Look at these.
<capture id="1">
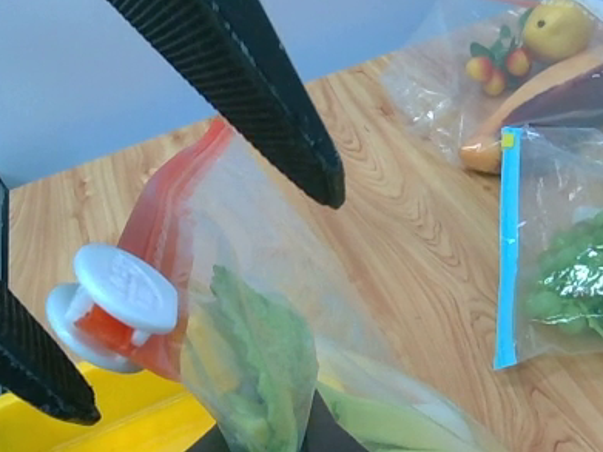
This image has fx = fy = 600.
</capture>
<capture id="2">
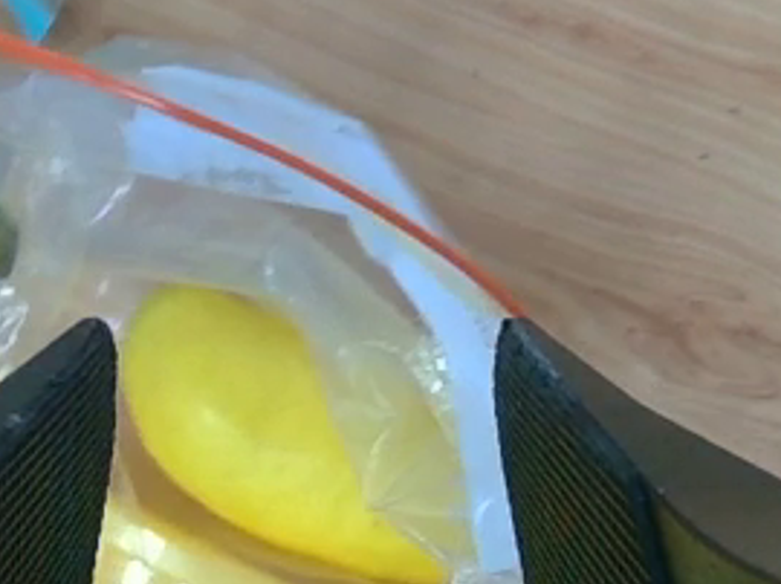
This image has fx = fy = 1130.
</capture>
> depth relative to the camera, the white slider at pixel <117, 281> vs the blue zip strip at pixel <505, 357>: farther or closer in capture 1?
closer
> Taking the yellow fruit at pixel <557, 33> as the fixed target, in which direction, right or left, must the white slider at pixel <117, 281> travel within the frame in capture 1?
right
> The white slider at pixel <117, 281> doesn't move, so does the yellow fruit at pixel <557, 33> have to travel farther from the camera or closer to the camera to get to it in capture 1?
closer
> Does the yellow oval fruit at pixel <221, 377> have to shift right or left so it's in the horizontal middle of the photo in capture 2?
right
